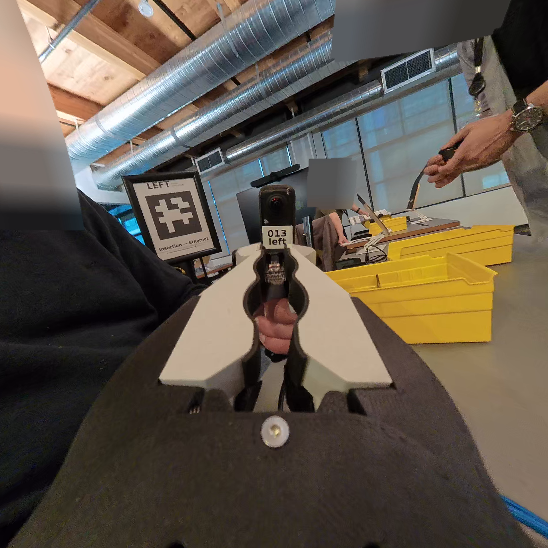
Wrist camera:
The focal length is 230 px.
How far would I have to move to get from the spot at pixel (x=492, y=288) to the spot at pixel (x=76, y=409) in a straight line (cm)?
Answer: 49.9 centimetres
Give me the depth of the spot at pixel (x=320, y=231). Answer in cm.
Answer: 208.7 centimetres
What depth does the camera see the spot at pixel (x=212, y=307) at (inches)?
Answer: 3.5 inches
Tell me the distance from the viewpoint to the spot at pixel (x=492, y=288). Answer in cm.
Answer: 30.2 centimetres
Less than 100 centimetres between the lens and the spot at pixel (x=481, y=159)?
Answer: yep
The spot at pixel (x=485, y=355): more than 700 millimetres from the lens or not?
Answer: nope
